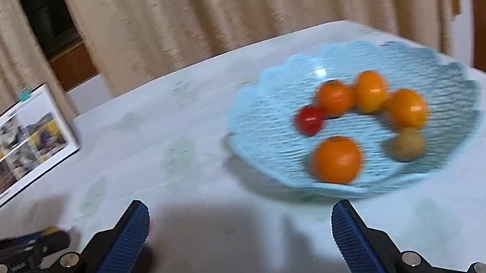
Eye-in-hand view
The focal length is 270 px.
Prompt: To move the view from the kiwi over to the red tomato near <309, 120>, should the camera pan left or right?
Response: Left.

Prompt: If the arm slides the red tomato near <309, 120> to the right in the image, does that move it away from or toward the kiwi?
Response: Toward.

